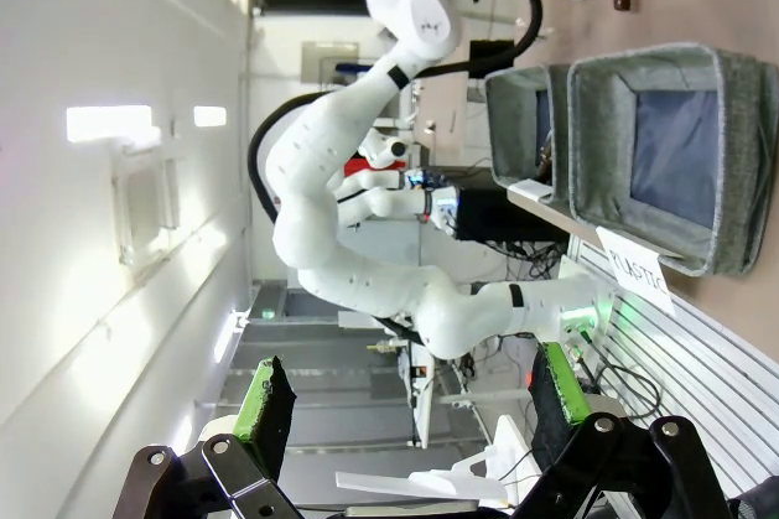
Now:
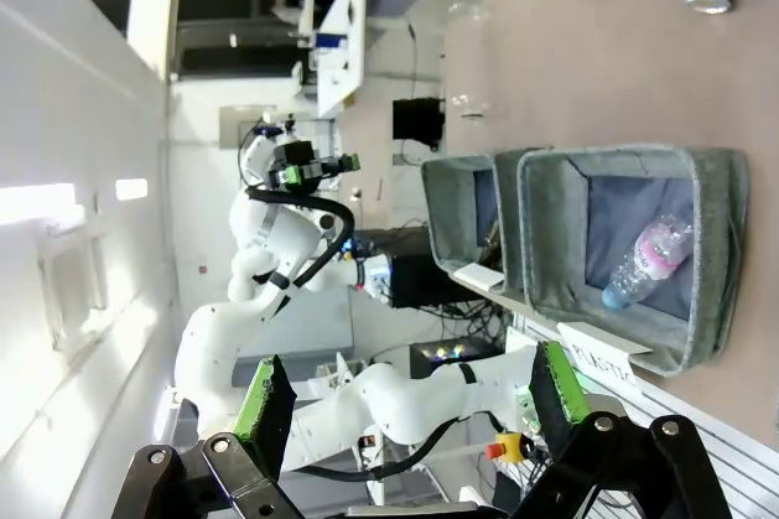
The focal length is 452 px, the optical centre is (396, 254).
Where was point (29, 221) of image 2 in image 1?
[105, 139]
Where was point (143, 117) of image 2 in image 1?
[224, 48]
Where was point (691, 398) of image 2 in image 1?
[722, 316]
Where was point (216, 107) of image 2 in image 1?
[298, 42]
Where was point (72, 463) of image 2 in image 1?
[127, 373]
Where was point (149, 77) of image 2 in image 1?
[231, 11]
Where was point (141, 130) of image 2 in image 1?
[222, 61]
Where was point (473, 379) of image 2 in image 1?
[520, 303]
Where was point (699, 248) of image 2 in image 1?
[723, 140]
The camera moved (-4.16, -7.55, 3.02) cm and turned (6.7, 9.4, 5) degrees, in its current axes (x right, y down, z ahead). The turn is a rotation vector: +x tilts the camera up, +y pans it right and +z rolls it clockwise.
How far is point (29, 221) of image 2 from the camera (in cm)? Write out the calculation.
In image 1: (105, 139)
Lens distortion: too large to triangulate
Depth by eye: about 189.7 cm
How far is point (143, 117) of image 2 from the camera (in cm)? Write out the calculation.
In image 1: (224, 48)
Lens distortion: too large to triangulate
Depth by eye: about 413.5 cm
